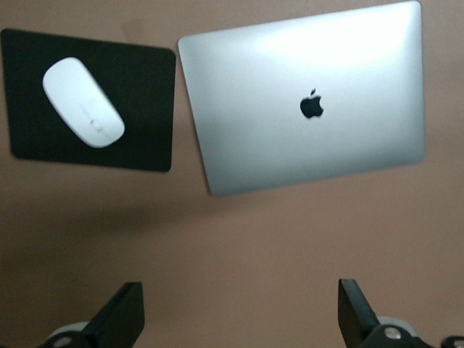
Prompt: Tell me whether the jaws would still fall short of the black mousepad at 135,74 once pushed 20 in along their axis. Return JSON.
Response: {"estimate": false}

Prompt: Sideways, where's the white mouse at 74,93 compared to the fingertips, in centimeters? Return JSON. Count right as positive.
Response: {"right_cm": -21.6}

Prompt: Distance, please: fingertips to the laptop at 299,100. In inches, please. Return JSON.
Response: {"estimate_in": 12.0}

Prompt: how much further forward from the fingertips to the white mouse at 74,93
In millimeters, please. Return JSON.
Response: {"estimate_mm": 238}

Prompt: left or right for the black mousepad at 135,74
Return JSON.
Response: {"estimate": "left"}

